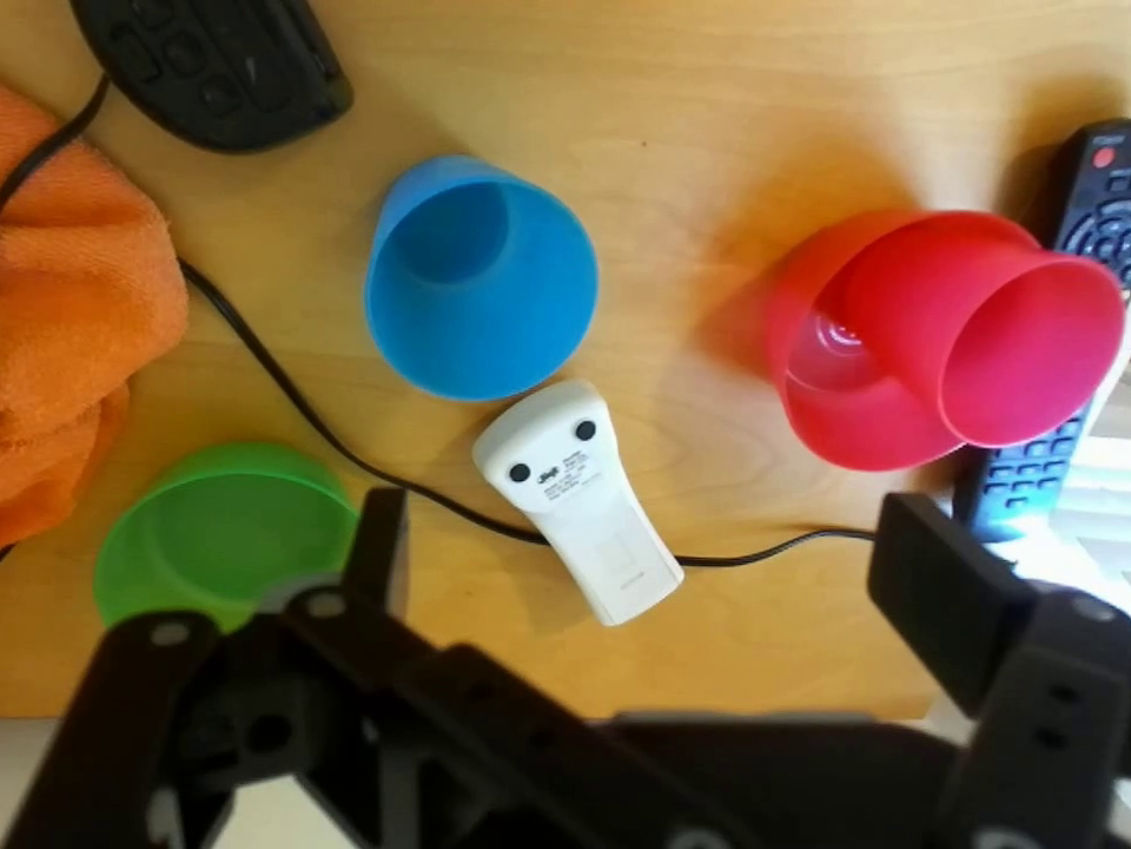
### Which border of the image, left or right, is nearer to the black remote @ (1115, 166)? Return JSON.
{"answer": "right"}

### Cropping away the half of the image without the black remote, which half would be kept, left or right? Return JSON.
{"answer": "right"}

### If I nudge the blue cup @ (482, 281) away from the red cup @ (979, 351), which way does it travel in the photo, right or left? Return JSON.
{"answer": "left"}

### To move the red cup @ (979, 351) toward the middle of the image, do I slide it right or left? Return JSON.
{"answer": "left"}

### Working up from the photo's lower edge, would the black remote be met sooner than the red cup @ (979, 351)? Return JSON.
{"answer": "no"}

